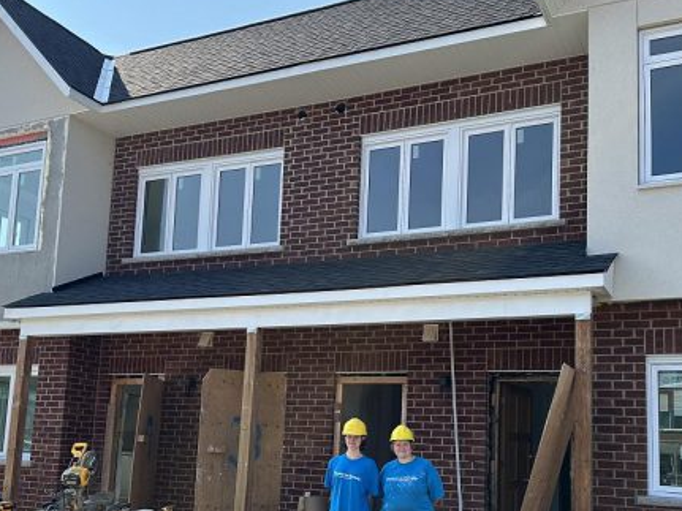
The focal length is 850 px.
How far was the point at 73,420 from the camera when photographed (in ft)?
40.4

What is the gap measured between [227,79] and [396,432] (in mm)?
6149

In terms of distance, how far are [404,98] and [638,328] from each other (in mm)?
4351

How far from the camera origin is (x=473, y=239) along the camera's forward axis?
10.2 metres

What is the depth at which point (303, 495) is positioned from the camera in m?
10.6

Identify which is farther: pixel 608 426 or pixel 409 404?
pixel 409 404

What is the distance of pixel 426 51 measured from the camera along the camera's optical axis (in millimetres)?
10138

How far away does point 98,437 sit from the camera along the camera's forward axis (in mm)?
12502

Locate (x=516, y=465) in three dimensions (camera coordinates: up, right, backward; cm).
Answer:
(-257, 215, -1019)

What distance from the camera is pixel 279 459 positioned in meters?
10.9

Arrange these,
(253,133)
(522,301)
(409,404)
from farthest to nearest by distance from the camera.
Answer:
1. (253,133)
2. (409,404)
3. (522,301)

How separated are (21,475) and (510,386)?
23.6 ft

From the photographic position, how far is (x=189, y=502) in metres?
11.5

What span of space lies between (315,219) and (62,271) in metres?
3.99

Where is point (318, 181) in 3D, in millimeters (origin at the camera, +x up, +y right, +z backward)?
(1005, -297, -11585)

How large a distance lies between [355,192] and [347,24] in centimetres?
279

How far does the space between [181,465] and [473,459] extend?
4.32m

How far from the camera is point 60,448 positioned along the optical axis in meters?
12.1

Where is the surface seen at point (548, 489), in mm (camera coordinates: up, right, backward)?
(-2110, 1869, -7503)

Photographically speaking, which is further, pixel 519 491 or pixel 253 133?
pixel 253 133

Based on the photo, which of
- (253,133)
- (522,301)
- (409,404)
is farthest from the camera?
(253,133)

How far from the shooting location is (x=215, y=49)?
45.7ft
